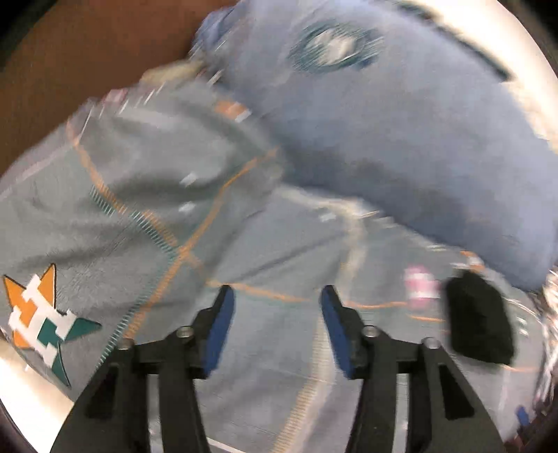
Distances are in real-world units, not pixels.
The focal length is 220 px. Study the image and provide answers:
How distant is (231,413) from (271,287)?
151mm

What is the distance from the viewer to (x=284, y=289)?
24.7cm

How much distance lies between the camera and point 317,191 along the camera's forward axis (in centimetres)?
41.0

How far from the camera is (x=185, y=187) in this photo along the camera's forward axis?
21.6cm

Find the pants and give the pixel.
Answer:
(480, 320)

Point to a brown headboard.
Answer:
(87,69)

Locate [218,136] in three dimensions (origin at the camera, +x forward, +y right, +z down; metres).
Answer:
(0.275, -0.086, -0.138)

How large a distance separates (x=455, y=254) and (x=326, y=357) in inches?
15.69

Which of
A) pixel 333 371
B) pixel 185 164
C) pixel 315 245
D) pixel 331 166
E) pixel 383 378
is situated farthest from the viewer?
pixel 331 166

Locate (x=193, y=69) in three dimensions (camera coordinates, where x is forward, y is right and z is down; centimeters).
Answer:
(34.2, -18.8, -36.2)

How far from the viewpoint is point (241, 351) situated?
0.191 m

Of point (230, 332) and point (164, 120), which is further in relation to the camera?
point (164, 120)

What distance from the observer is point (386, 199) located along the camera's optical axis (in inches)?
15.45

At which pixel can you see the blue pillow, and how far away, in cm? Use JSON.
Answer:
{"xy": [383, 139], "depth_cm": 33.3}

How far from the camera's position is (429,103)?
0.273 meters

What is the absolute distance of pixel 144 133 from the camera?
20.2 centimetres

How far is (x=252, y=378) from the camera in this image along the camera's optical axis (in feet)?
0.571

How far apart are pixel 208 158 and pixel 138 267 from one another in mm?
154

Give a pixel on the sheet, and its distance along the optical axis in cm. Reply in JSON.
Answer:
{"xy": [272, 365], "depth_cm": 18.6}

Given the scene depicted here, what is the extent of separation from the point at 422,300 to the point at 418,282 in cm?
3.3

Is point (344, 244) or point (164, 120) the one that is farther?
point (344, 244)
